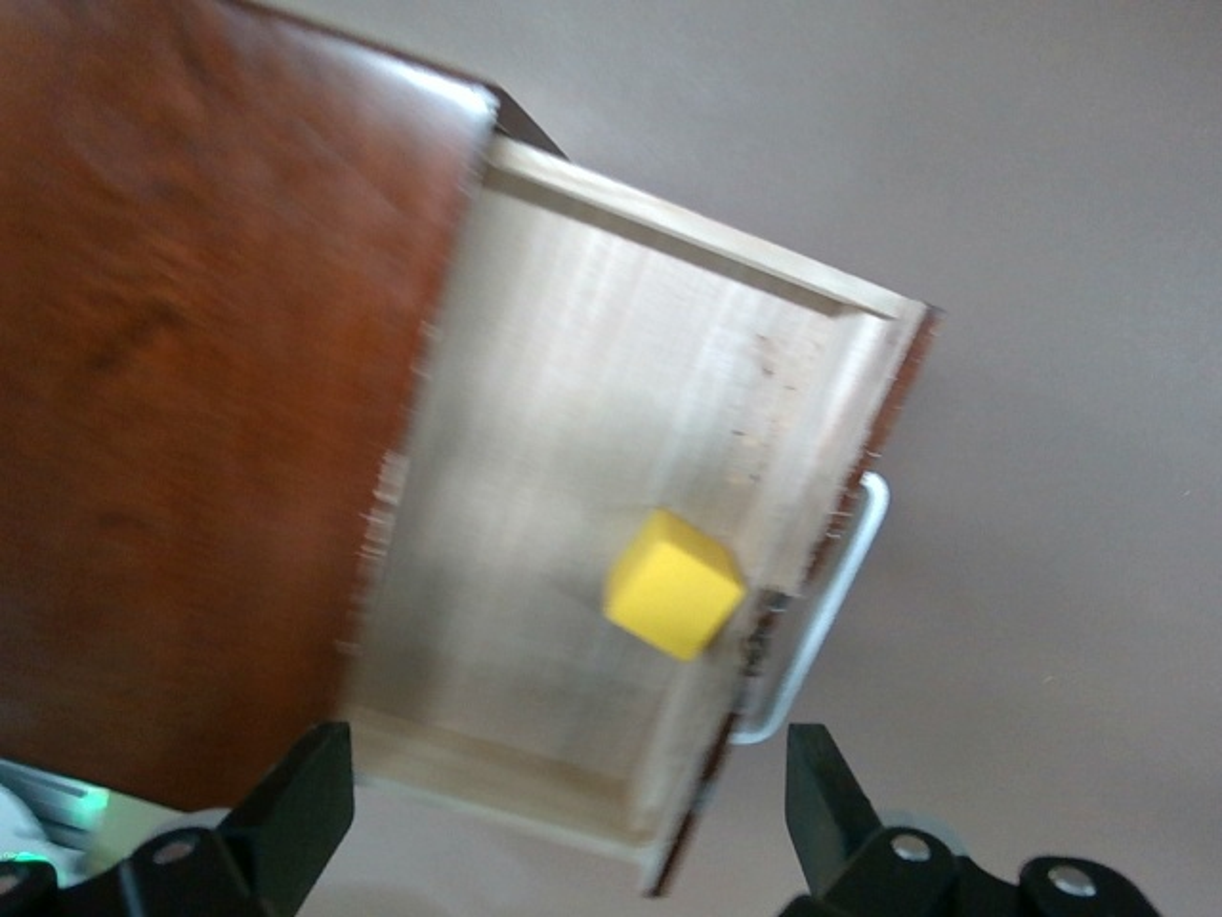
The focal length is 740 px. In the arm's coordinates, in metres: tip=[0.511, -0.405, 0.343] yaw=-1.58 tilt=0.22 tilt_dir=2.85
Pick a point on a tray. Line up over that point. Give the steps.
Tray: at (575, 423)
Where the gripper would land: (624, 453)
Gap right in the picture ≈ -0.024 m
Gap up in the picture ≈ 0.017 m
Picture right, in the arm's axes = (cos(yaw), sin(yaw)) = (cos(-1.58), sin(-1.58)) = (-0.009, -1.000)
Picture up, in the arm's axes = (-sin(yaw), cos(yaw)) = (1.000, -0.009)
Move = gap right * picture right + gap up * picture up = -0.024 * (-0.009, -1.000) + 0.017 * (1.000, -0.009) = (0.017, 0.024) m
Goal = tip + move = (0.511, -0.405) + (0.017, 0.024) = (0.528, -0.381) m
Distance to move = sqrt(0.017^2 + 0.024^2) = 0.029 m
Lined up already (within 0.02 m)? 0.029 >= 0.02, so no
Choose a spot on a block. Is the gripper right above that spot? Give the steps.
Block: at (673, 583)
Where the gripper would land: (624, 453)
Gap right in the picture ≈ 0.025 m
Gap up in the picture ≈ -0.050 m
Picture right, in the arm's axes = (cos(yaw), sin(yaw)) = (cos(-1.58), sin(-1.58)) = (-0.009, -1.000)
Picture up, in the arm's axes = (-sin(yaw), cos(yaw)) = (1.000, -0.009)
Move = gap right * picture right + gap up * picture up = 0.025 * (-0.009, -1.000) + (-0.050) * (1.000, -0.009) = (-0.050, -0.025) m
Goal = tip + move = (0.511, -0.405) + (-0.050, -0.025) = (0.461, -0.430) m
Distance to move = sqrt((-0.050)^2 + (-0.025)^2) = 0.056 m
Lined up (within 0.02 m)? 0.056 >= 0.02, so no
